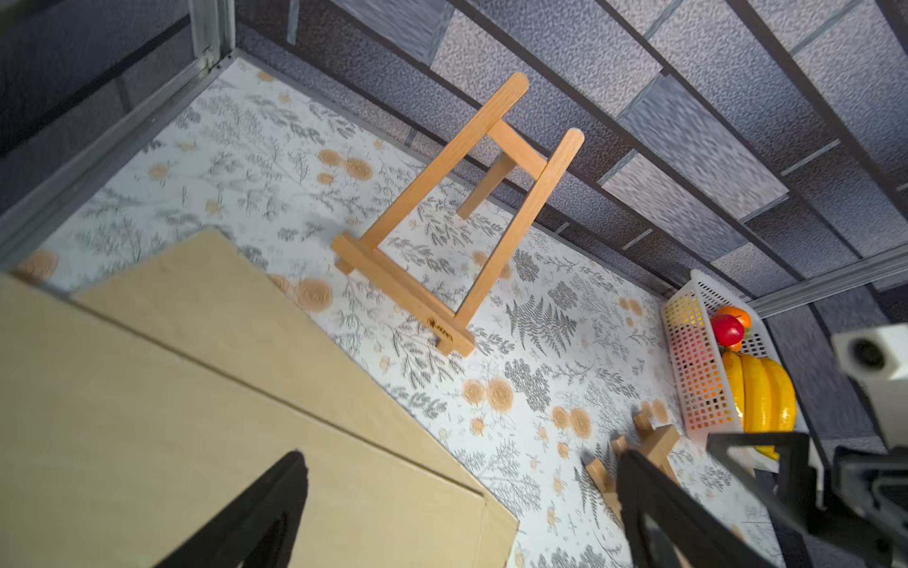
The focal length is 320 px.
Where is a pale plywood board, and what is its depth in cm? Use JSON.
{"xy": [196, 298], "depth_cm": 29.3}
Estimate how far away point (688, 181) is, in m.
0.574
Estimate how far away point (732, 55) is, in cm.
42.2
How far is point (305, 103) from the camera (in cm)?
46.5
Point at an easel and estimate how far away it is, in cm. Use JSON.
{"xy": [361, 255], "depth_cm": 34.6}
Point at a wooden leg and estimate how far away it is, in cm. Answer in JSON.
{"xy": [506, 97], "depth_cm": 29.1}
